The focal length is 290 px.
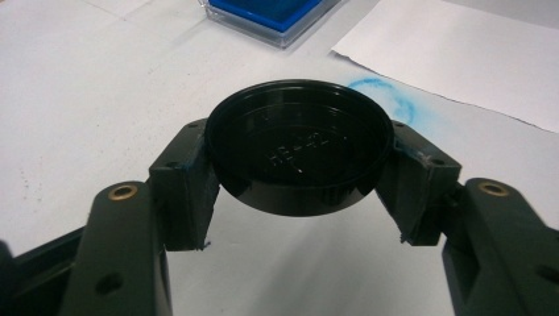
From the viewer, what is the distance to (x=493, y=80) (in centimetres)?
18.6

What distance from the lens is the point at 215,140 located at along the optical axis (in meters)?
0.096

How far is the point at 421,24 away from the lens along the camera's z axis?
0.224 meters

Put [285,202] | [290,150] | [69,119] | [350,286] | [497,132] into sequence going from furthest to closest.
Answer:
[69,119], [497,132], [350,286], [290,150], [285,202]

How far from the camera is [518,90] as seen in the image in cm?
18.0

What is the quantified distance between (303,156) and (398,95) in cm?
11.7

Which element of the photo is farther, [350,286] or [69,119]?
[69,119]

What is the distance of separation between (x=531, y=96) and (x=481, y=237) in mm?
171

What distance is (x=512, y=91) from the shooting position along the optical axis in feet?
0.591

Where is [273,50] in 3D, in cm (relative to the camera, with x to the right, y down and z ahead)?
(-0.5, -8.4, 22.1)

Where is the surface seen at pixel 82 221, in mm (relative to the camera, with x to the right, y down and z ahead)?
(-107, 35, 155)

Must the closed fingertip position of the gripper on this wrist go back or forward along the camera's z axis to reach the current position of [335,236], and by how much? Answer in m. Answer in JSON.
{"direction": "forward", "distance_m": 0.032}

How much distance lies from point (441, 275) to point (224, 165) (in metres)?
0.110

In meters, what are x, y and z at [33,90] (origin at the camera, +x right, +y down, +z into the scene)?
(-0.190, -0.053, 0.219)

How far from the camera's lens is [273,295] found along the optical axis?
12.7cm

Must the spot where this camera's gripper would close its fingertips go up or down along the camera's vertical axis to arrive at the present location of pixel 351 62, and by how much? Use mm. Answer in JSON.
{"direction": "up", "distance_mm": 65}

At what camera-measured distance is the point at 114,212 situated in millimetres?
66

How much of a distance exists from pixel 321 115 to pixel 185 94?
12.6cm

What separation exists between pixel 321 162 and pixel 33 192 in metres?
0.174

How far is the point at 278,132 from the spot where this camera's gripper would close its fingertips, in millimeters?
7

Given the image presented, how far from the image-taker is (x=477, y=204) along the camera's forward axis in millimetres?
66

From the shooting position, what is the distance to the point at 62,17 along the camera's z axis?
275mm

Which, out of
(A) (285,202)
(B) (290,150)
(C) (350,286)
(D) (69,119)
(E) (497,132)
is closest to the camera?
(A) (285,202)

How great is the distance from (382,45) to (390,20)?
0.110 feet

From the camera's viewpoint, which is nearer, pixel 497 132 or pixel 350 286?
pixel 350 286

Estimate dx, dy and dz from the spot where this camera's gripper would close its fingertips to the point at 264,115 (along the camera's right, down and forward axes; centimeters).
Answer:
(-1.1, -1.2, 0.4)

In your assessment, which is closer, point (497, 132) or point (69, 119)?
point (497, 132)
